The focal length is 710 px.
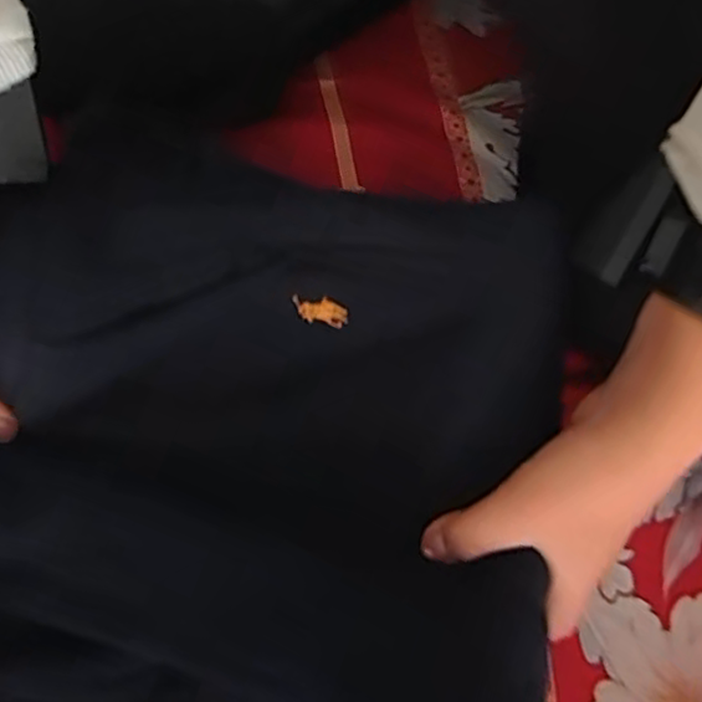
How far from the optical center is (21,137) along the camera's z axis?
1.094ft

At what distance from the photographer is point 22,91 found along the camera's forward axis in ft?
1.06

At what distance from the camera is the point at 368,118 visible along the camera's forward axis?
526 mm

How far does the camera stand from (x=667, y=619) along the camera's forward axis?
0.48 m

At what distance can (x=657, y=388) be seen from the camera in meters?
0.32

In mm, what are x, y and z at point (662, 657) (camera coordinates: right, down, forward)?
(179, 169, 473)

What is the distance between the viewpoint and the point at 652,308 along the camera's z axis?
0.34m

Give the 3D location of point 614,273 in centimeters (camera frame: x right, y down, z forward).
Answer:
(12.5, -4.1, 34.9)

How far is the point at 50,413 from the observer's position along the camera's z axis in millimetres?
344

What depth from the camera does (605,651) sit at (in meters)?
0.47

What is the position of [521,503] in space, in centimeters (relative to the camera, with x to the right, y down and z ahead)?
(7.6, 6.4, 35.3)

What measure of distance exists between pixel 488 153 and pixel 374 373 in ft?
0.81

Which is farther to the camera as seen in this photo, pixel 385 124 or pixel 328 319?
pixel 385 124

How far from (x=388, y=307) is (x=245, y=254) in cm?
7.9

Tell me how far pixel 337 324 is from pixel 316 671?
152 millimetres

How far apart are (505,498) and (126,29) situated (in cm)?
35.0

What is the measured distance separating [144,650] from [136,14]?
0.35 m

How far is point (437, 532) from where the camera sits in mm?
365

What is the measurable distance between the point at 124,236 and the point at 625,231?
237 mm
